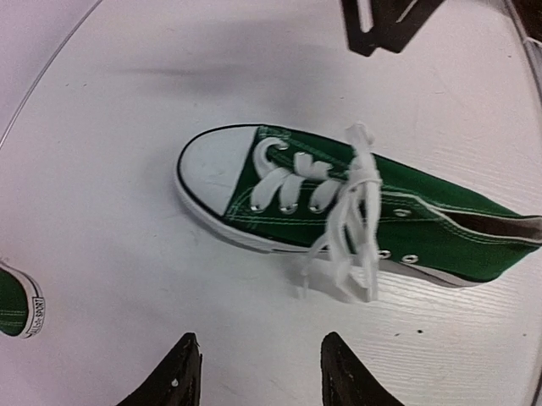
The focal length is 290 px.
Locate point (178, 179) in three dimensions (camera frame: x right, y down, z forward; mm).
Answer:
(-59, -12, 194)

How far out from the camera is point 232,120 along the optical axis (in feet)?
0.824

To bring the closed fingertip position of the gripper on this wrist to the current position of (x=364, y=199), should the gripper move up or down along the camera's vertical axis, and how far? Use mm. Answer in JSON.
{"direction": "up", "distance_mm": 51}

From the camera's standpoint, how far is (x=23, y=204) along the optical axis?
264mm

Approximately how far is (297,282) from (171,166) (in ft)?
0.477

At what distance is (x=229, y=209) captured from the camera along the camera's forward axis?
181mm

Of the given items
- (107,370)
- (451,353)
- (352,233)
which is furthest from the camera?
(107,370)

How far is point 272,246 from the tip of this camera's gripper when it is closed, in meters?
0.099

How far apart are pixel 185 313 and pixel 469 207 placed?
0.690 feet

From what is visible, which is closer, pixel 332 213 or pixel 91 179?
pixel 332 213

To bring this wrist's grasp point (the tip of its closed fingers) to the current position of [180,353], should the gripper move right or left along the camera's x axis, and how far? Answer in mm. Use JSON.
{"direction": "left", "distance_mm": 25}

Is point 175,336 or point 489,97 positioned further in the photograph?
point 489,97

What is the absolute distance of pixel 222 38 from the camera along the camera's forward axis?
0.964 ft

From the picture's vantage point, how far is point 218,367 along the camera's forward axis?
0.602 ft

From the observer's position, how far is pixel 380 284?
188 millimetres

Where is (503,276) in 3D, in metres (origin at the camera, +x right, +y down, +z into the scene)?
(0.193, 0.063, 0.170)

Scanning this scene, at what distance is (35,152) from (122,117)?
0.147 metres

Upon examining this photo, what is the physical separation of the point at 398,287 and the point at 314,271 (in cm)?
6.3

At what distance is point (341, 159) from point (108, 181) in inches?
8.33

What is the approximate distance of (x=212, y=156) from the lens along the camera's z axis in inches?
7.52

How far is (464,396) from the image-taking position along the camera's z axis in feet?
0.476

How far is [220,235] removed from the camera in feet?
0.712

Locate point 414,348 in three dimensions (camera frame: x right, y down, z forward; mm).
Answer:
(108, 108, 167)

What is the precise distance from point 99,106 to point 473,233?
0.373m

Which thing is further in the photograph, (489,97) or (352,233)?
(489,97)

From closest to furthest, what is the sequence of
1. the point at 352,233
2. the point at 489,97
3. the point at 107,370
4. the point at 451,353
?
the point at 352,233, the point at 451,353, the point at 107,370, the point at 489,97

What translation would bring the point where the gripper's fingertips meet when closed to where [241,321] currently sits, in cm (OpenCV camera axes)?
(-1.6, 3.7, 9.9)
